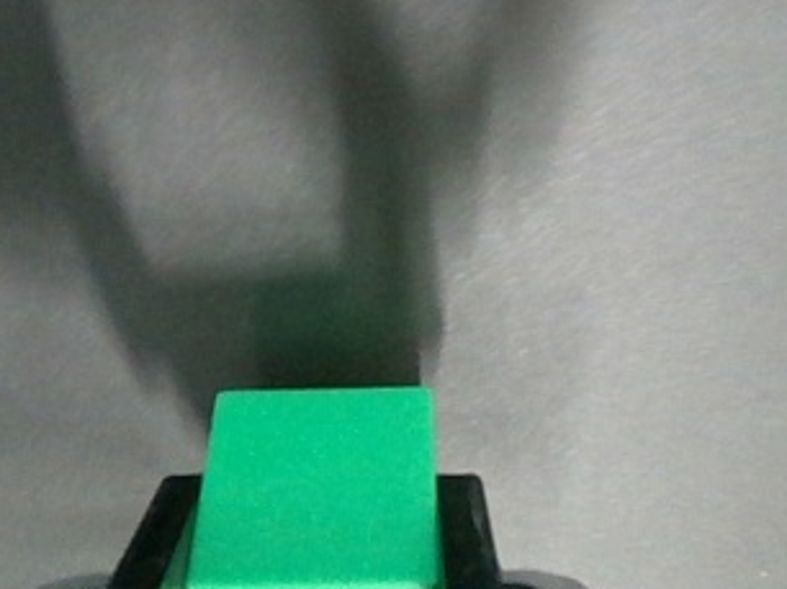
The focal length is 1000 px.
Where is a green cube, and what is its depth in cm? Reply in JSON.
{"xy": [322, 538], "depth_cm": 14.0}
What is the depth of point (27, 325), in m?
0.159
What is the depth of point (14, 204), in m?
0.145
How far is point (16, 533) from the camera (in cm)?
19.2
